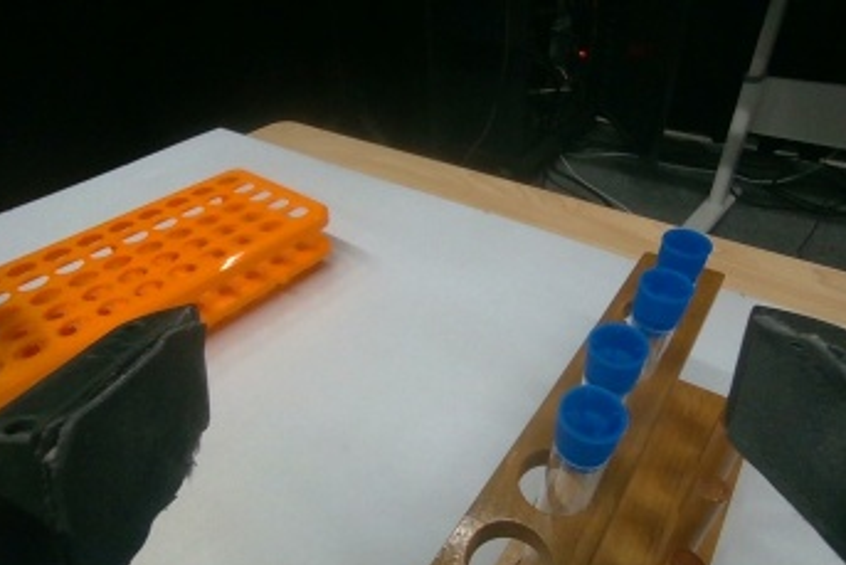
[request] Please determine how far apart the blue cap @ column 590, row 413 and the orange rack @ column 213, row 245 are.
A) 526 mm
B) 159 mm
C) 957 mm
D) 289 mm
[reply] D
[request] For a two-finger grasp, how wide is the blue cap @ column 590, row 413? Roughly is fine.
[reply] 16 mm
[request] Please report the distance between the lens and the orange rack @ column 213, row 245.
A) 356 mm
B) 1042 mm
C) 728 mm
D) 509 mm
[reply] A
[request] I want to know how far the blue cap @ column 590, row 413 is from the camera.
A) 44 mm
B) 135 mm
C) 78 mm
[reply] B
